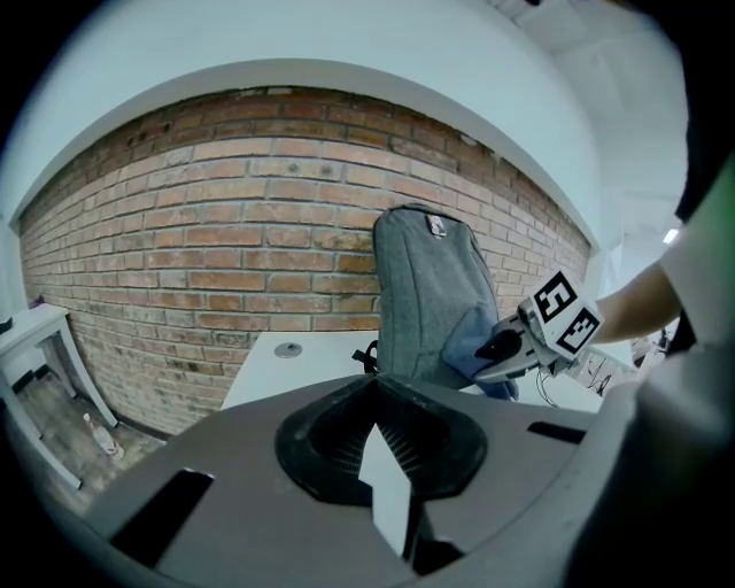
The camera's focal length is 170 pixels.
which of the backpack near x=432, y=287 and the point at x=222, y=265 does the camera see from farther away the point at x=222, y=265
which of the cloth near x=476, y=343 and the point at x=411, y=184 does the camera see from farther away the point at x=411, y=184
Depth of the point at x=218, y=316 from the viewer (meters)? Depth: 0.395 m.
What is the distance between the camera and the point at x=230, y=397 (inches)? Around 8.6 in.
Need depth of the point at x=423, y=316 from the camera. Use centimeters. That's 25.9 cm.
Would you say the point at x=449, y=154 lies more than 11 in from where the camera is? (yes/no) yes
